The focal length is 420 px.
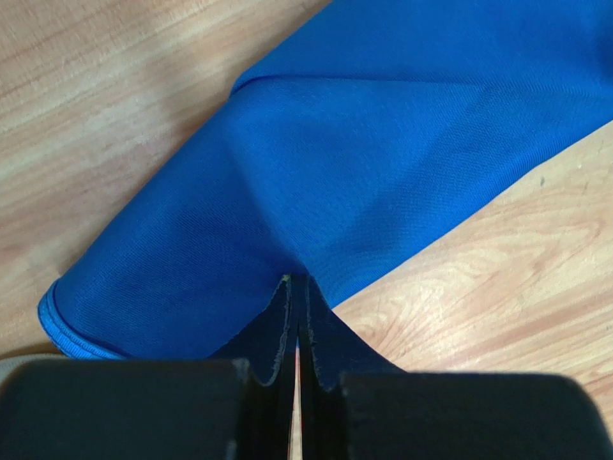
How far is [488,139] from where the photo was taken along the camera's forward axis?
13.8 centimetres

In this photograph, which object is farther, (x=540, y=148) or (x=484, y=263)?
(x=484, y=263)

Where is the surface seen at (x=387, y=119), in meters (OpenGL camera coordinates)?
(0.025, 0.034, -0.129)

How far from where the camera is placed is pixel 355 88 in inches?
4.90

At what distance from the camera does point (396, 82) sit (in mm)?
126

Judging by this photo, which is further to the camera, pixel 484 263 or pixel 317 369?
pixel 484 263

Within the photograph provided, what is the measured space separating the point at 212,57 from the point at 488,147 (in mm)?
93

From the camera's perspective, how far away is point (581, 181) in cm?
16.1

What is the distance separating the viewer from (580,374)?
0.213 meters

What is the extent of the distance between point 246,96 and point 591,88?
11.1 cm

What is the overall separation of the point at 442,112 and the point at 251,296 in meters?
0.087

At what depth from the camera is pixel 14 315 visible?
143 mm

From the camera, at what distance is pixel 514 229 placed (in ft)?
0.541

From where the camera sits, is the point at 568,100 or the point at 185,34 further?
the point at 568,100

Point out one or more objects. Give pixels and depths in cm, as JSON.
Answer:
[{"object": "napkin", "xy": [346, 163], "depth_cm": 13.2}]

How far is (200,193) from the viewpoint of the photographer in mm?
126

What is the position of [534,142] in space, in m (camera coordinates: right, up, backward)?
(0.077, 0.030, -0.141)

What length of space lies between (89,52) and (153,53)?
1.7 centimetres
